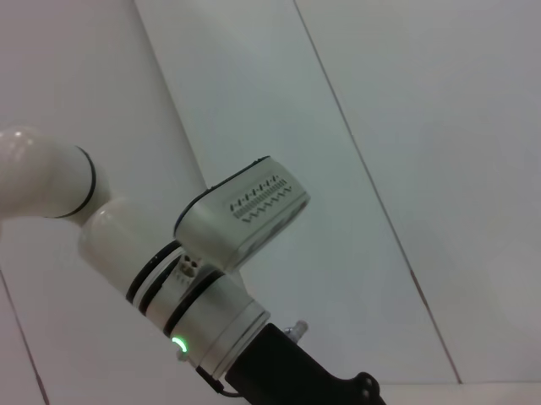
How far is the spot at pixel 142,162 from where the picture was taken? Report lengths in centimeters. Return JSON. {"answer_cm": 99.7}
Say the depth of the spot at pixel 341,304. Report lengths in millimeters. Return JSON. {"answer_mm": 821}
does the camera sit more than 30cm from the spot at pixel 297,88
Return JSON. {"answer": true}
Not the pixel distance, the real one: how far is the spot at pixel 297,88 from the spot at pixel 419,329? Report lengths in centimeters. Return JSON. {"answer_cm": 39.1}
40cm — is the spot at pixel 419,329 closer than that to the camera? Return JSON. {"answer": false}
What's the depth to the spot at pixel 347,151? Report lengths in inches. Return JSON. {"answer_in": 28.5}
